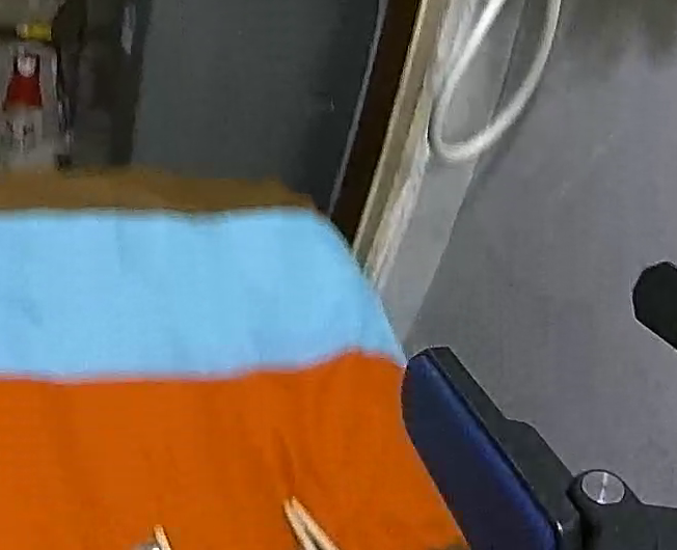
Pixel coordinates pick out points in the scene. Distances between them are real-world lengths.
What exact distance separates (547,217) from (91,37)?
1.115 metres

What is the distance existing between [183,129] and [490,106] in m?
0.583

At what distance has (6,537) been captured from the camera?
0.257 meters

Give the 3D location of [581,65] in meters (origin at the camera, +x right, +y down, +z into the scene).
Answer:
(0.351, -0.262, 0.806)

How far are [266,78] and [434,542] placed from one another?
3.386ft

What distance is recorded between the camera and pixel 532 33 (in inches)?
33.64

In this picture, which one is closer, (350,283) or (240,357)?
(240,357)

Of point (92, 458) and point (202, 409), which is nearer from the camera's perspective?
point (92, 458)

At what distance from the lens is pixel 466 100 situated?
0.942m

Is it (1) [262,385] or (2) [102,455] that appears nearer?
(2) [102,455]

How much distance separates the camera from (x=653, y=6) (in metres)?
0.685

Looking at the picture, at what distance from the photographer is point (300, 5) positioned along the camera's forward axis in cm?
115.2

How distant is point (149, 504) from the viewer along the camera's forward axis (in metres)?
0.306

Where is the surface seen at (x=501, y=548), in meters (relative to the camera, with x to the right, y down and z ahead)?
(0.026, 0.040, 0.087)

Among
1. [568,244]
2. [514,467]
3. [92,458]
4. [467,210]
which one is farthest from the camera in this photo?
[467,210]

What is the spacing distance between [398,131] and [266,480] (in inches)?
28.84

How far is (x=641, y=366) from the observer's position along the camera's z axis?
2.490 ft

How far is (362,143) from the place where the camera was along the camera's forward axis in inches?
41.86

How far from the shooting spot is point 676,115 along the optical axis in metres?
0.688

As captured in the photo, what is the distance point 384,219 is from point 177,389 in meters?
0.714

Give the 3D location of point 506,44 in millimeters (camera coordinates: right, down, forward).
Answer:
(270, -329, 906)

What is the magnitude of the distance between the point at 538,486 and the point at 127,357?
333 mm

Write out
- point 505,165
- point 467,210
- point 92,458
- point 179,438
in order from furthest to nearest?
1. point 467,210
2. point 505,165
3. point 179,438
4. point 92,458
